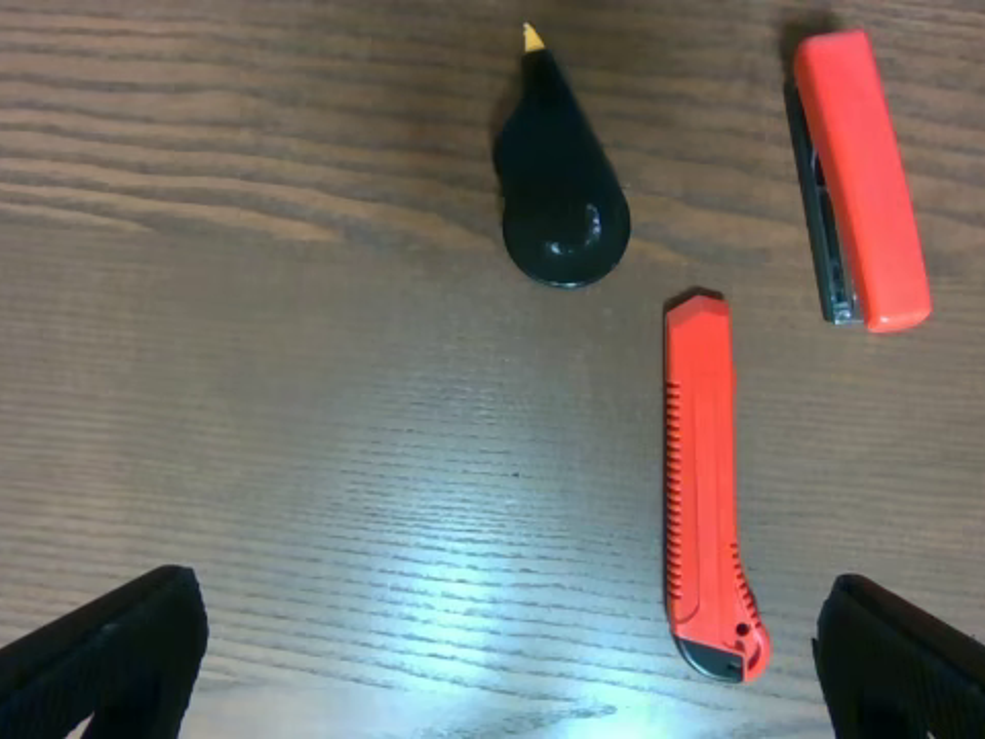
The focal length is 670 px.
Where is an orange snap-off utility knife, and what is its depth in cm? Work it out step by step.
Location: (719, 629)
Endpoints: (680, 305), (725, 678)
Size in the image = √((725 - 680)² + (678 - 305)²) = 376 px
Real size ≈ 14.4 cm
Depth = focal length · real size / size in the image = 670 · 14.4 / 376 = 25.7 cm
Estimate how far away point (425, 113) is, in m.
0.26
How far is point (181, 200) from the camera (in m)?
0.26
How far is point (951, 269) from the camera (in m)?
0.26
